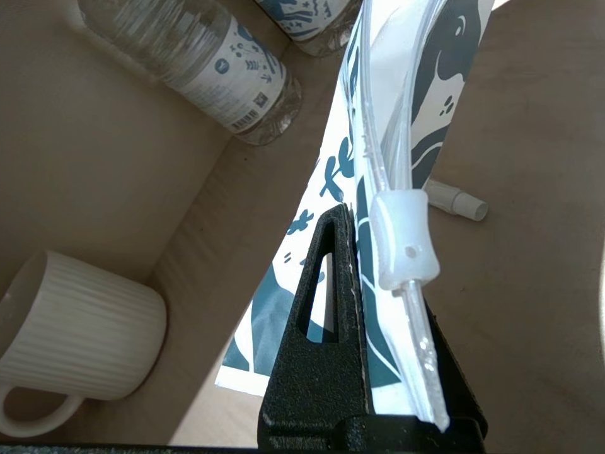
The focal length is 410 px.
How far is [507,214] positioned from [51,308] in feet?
0.893

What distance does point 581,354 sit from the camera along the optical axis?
143mm

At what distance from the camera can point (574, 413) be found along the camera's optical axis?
138mm

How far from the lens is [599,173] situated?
0.536 feet

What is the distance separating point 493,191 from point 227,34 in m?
0.202

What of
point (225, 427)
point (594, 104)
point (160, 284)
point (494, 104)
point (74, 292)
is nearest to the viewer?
point (594, 104)

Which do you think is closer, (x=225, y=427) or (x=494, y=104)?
(x=494, y=104)

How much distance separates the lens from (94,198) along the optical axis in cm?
34.0

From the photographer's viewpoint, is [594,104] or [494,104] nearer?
[594,104]

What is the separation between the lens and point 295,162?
1.009 ft

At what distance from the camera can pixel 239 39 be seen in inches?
11.32

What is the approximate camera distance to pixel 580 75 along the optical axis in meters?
0.186

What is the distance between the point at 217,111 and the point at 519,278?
0.771 ft

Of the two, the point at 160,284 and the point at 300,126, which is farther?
the point at 160,284

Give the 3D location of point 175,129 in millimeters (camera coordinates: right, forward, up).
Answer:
(-111, 362, 85)

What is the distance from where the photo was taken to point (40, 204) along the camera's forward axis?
1.048 ft

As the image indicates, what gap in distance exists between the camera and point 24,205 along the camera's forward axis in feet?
1.030

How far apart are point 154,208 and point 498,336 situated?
0.992ft

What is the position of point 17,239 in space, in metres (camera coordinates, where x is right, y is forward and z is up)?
(-0.217, 0.317, -0.009)

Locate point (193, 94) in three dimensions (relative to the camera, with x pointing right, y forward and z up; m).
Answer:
(-0.079, 0.299, 0.096)

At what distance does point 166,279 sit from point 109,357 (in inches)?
3.41

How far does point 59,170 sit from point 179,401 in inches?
7.79

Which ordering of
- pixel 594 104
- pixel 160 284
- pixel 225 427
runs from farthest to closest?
pixel 160 284 → pixel 225 427 → pixel 594 104
